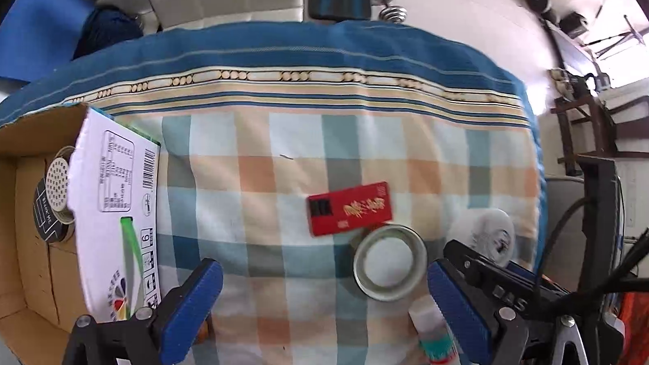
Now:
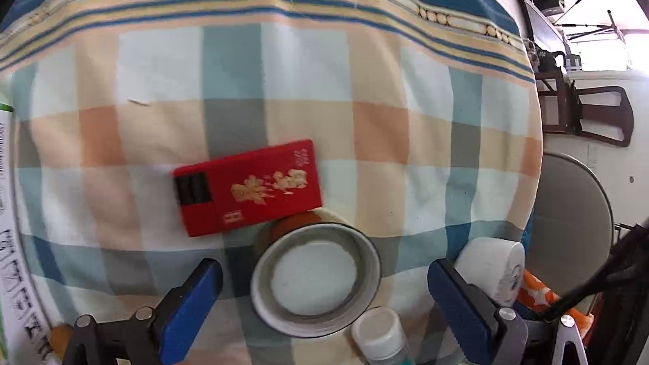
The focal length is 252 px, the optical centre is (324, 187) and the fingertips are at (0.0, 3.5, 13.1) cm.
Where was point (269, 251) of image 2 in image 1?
[363, 244]
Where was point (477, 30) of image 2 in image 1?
[482, 100]
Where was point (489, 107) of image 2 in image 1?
[495, 152]
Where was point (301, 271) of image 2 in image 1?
[381, 256]
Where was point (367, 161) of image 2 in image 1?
[416, 193]
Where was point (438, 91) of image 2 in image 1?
[458, 147]
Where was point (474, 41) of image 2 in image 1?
[481, 108]
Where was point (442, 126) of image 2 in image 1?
[462, 169]
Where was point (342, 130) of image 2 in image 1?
[402, 175]
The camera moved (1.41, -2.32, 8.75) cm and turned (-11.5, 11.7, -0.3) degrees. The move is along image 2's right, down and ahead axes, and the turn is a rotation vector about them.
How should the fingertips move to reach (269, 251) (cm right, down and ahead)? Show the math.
Same point in image 1: (363, 244)
Lens distortion: small
Corrected for the turn = (363, 244) rotated by (11.5, -11.7, 0.3) degrees = (311, 192)
Disparity in y = 192 − 251 = -59 px
Pixels from centre = 192 − 187 = 5 px
Depth = (focal length × move down − pixels from centre × move ahead) ÷ disparity = (252 × (-2.32) − 5 × 8.75) ÷ (-59) = (-584.64 − 43.75) ÷ (-59) = -628.39 ÷ (-59) = 10.7 cm
Right of the camera = (x − centre x) × depth ÷ focal length = (269 − 324) × 10.7 ÷ 252 = -2.3 cm
Down from the camera = (y − centre y) × depth ÷ focal length = (251 − 187) × 10.7 ÷ 252 = 2.7 cm
From the fingertips = (right, down, depth) − fingertips = (-2.3, 2.7, 10.7) − (0.0, 3.5, 13.1) = (-2.3, -0.8, -2.4) cm
Between the fingers? maybe
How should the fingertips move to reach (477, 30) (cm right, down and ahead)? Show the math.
Same point in image 1: (482, 100)
Lens distortion: significant, but it mostly cancels in the depth
Corrected for the turn = (482, 100) rotated by (11.5, -11.7, 0.3) degrees = (428, 52)
Disparity in x = 428 − 477 = -49 px
Pixels from centre = 428 − 324 = 104 px
Depth = (focal length × move right − pixels from centre × move ahead) ÷ disparity = (252 × 1.41 − 104 × 8.75) ÷ (-49) = (355.32 − 910) ÷ (-49) = -554.68 ÷ (-49) = 11.3 cm
Right of the camera ≈ 9.6 cm
Down from the camera ≈ -9.8 cm
From the fingertips = (right, down, depth) − fingertips = (9.6, -9.8, 11.3) − (0.0, 3.5, 13.1) = (9.6, -13.3, -1.8) cm
Between the fingers? no
